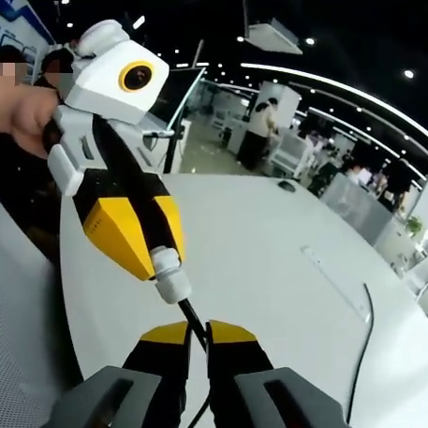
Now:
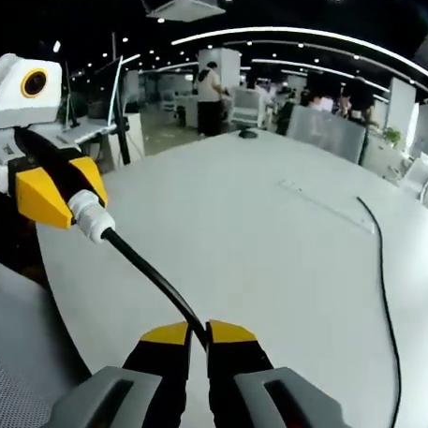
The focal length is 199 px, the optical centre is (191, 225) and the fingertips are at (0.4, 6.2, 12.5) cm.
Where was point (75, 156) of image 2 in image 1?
[159, 191]
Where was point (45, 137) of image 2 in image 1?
[128, 146]
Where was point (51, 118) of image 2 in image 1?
[135, 120]
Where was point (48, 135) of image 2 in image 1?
[130, 143]
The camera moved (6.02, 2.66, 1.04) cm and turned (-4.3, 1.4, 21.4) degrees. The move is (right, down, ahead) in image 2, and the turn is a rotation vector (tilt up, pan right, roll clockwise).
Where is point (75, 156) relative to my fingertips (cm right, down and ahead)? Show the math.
Match in image 1: (159, 191)
Lens distortion: too large to triangulate
Depth by eye: about 13.1 cm
Right of the camera: about -9.2 cm
Down from the camera: about -5.5 cm
Offset = (right, down, depth) - fingertips = (-9.2, -5.5, 13.1) - (0.4, 6.2, 12.5) = (-9.6, -11.7, 0.6) cm
Between the fingers? no
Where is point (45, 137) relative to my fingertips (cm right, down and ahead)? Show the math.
Match in image 1: (128, 146)
Lens distortion: too large to triangulate
Depth by eye: about 13.1 cm
Right of the camera: about -13.3 cm
Down from the camera: about -8.1 cm
Offset = (right, down, depth) - fingertips = (-13.3, -8.1, 13.1) - (0.4, 6.2, 12.5) = (-13.7, -14.3, 0.6) cm
Between the fingers? no
